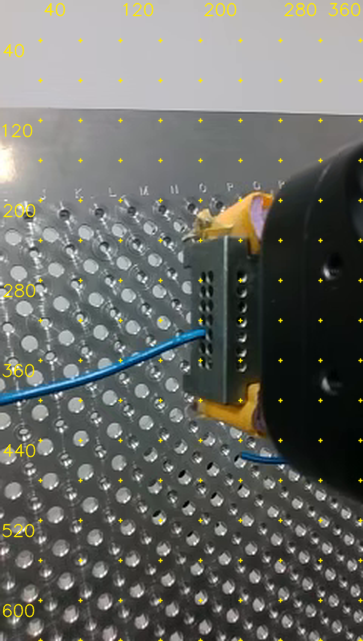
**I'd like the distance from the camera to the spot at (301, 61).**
Approximately 37.9 cm.

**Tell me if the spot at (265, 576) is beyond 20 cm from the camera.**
Yes.

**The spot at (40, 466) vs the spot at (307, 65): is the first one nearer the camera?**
Yes.

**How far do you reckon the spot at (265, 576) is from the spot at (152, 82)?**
Around 35.9 cm.

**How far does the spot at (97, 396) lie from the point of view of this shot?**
Depth: 29.3 cm.

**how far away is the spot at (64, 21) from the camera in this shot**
31.0 cm or so.

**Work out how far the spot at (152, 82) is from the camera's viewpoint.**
33.0 cm.

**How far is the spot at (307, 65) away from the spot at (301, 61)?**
~0.6 cm

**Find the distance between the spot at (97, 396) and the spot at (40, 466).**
Roughly 5.3 cm in a straight line.

